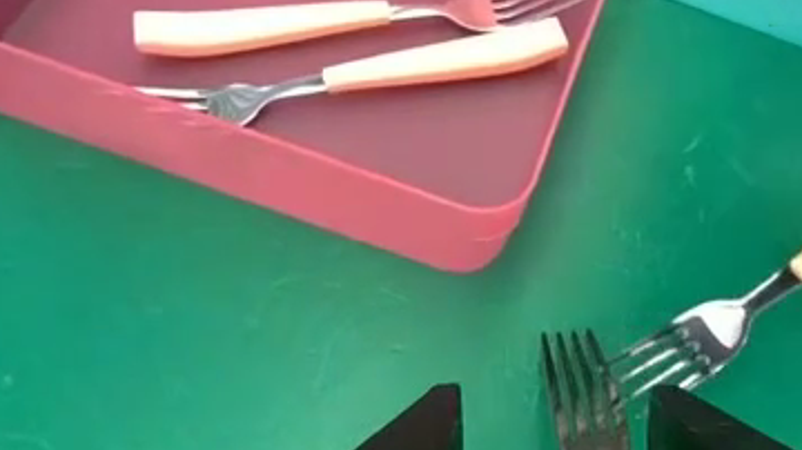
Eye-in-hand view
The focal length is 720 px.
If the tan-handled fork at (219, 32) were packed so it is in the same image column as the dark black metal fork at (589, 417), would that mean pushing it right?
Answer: yes
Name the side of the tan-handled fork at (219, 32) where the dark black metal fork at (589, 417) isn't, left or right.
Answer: left
